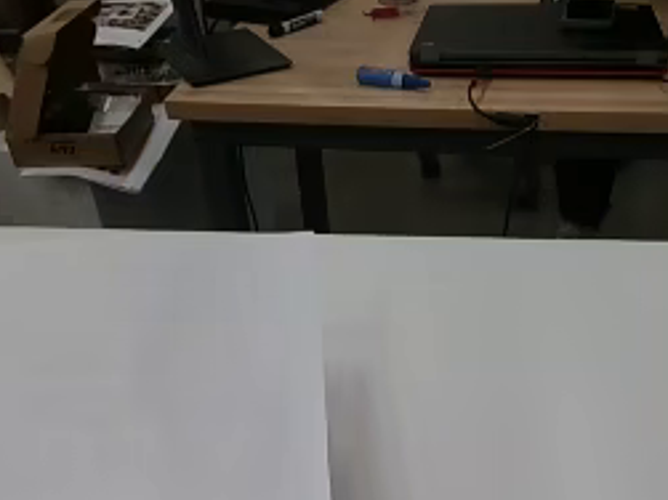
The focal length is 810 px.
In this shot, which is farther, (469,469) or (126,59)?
(126,59)

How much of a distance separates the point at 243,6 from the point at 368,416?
1.067 metres

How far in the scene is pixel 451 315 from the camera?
0.575 m

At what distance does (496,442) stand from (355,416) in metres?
0.088

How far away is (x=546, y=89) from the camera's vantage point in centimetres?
109.6

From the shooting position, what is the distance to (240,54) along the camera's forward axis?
4.115 ft

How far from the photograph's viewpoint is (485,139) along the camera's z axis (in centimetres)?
108.3

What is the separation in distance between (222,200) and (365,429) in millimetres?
807

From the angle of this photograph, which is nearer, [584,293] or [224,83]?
[584,293]

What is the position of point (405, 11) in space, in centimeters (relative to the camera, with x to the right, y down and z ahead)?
(12.4, -41.0, 138.8)

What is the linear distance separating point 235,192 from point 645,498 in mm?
910

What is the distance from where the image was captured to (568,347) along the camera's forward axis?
53.9cm

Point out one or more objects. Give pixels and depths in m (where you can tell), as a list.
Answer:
- white paper (126,397)
- wooden desk (339,102): 1.111 m

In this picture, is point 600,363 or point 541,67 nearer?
point 600,363

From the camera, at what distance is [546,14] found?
123.0cm

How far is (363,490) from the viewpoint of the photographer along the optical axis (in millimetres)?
455

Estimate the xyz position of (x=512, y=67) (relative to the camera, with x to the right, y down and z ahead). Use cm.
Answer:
(24.9, -25.5, 112.1)

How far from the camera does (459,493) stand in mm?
449
